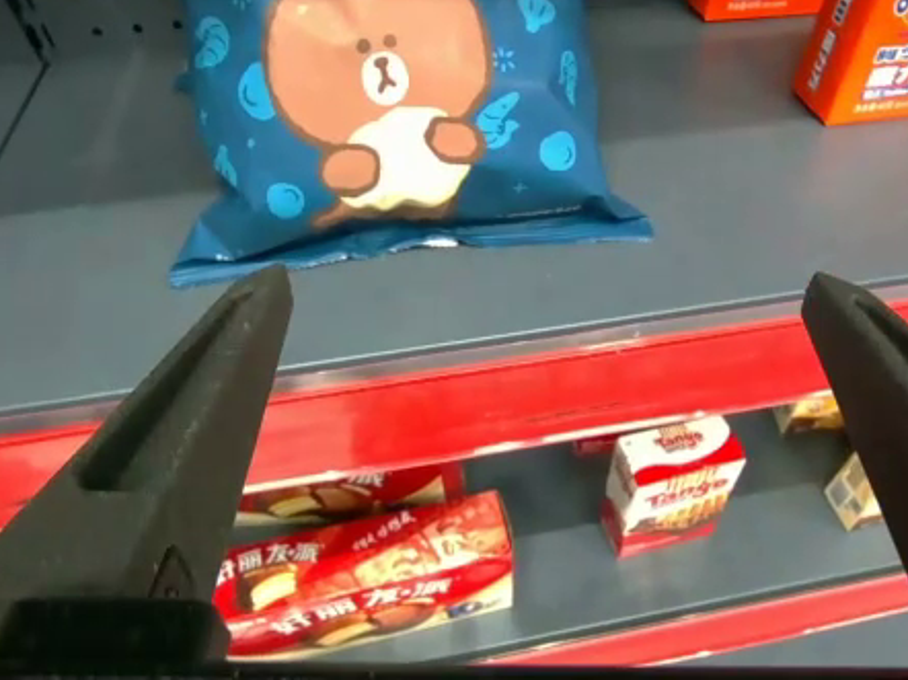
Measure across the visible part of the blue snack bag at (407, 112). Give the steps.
True span ≈ 16.3 cm
Edge pixels: (200, 112), (594, 112)
Span in pixels = 594 - 200 = 394 px
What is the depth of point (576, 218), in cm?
31.6
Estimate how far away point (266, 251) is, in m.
0.290
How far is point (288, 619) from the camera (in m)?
0.524
